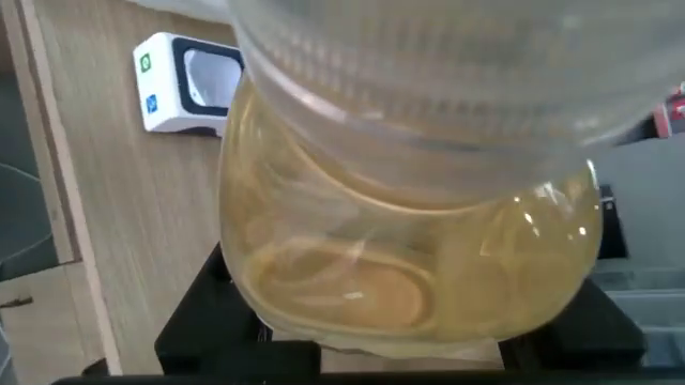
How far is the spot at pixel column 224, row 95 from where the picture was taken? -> about 39 cm
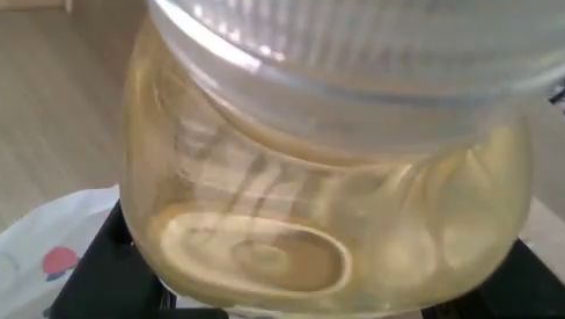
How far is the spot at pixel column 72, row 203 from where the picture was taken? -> about 29 cm
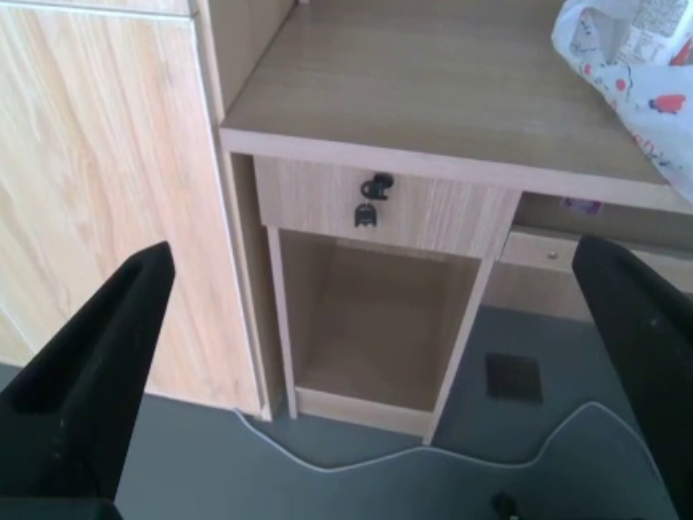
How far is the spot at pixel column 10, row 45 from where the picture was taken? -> about 49 cm
